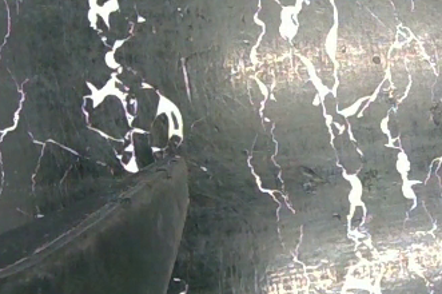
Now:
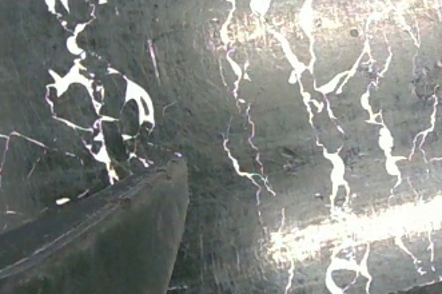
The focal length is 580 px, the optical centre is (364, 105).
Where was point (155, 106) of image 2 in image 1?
[185, 121]
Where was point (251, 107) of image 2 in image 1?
[276, 126]
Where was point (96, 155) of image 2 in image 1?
[126, 165]
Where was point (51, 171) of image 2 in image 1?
[82, 179]
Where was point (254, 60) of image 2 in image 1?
[280, 82]
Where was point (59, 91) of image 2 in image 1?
[95, 102]
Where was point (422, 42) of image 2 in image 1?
[441, 71]
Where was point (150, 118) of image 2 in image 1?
[179, 132]
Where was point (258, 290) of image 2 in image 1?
out of view
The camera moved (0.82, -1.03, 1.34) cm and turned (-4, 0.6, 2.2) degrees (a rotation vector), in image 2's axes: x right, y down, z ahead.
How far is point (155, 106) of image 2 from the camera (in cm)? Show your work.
In image 1: (185, 121)
Lens distortion: small
Without the rotation = (185, 121) rotated by (4, -0.6, -2.2) degrees = (178, 87)
Shift in x = 178 - 155 = 23 px
Pixels from centre = 178 - 364 = -186 px
Depth = (focal length * move right - pixels from centre * move ahead) / shift = (580 * 0.82 - (-186) * 1.34) / 23 = (475.6 - (-249.24)) / 23 = 724.84 / 23 = 31.5 cm
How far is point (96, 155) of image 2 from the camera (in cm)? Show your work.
In image 1: (126, 165)
Lens distortion: small
Without the rotation = (126, 165) rotated by (4, -0.6, -2.2) degrees = (122, 134)
Shift in x = 122 - 96 = 26 px
Pixels from centre = 122 - 364 = -242 px
Depth = (focal length * move right - pixels from centre * move ahead) / shift = (580 * 0.82 - (-242) * 1.34) / 26 = (475.6 - (-324.28)) / 26 = 799.88 / 26 = 30.8 cm
